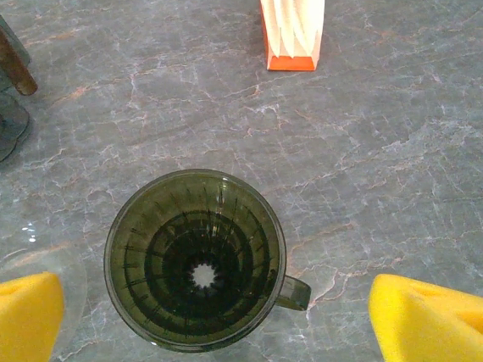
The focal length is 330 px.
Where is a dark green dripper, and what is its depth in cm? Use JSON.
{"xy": [195, 258], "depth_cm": 26.7}
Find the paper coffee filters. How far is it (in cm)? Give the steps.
Pixel: (290, 8)
Opposite edges: (262, 18), (323, 18)
Size in pixels = 323 − 262 = 61 px
Real size ≈ 5.9 cm
Distance from the camera = focal length × real size ÷ size in pixels = 330 × 5.9 ÷ 61 = 31.9 cm
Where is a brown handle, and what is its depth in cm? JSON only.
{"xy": [3, 55], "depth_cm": 30.2}
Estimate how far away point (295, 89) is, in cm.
35.4
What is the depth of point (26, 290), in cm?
7.9
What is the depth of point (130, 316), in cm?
17.6
